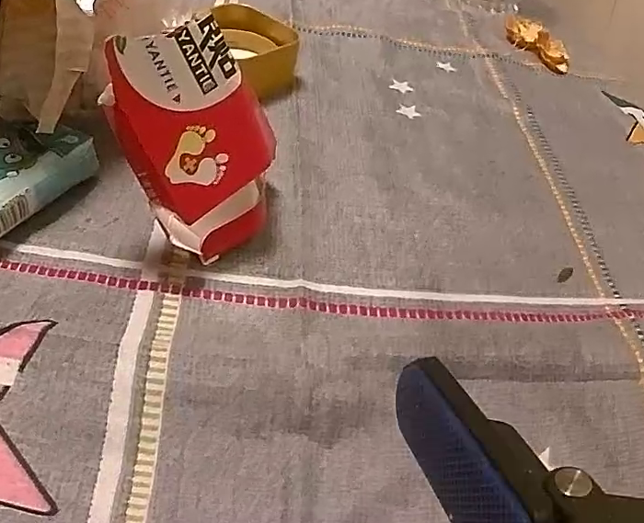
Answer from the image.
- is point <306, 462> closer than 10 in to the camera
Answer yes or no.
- yes
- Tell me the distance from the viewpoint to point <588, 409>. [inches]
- 8.1 in
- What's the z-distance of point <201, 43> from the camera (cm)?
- 18.2 cm
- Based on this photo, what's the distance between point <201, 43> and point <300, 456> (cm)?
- 14.3 cm
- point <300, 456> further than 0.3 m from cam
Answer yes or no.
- no
